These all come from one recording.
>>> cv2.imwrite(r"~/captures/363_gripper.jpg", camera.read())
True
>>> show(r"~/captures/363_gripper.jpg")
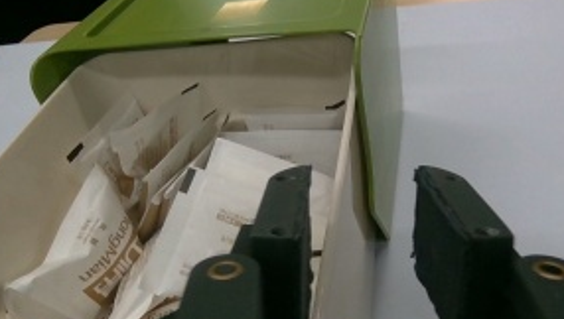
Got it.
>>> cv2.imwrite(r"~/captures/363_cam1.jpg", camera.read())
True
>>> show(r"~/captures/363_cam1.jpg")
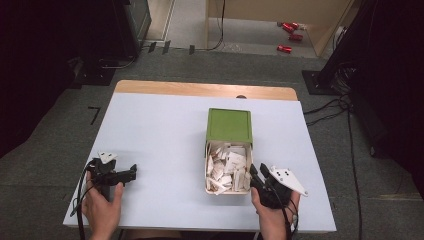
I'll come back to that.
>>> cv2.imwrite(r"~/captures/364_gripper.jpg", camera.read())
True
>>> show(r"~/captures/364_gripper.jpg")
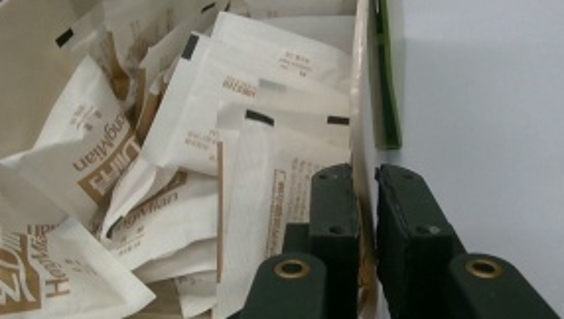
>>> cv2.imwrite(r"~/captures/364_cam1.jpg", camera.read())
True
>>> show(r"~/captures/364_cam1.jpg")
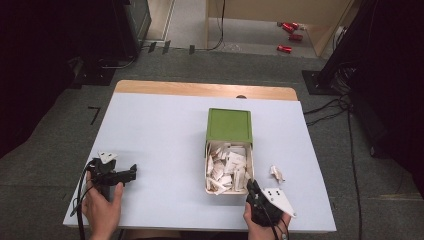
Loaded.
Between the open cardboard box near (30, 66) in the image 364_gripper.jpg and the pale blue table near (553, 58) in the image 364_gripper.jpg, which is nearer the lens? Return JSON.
{"result": "open cardboard box"}

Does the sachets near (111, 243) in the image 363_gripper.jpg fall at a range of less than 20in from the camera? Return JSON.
{"result": true}

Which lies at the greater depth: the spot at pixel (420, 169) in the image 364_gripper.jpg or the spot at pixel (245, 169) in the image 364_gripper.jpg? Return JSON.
{"result": "spot at pixel (420, 169) in the image 364_gripper.jpg"}

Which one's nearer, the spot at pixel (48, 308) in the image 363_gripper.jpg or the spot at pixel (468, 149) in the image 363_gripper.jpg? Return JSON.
{"result": "spot at pixel (48, 308) in the image 363_gripper.jpg"}

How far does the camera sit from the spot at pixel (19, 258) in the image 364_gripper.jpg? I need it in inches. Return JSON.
{"result_in": 5.2}

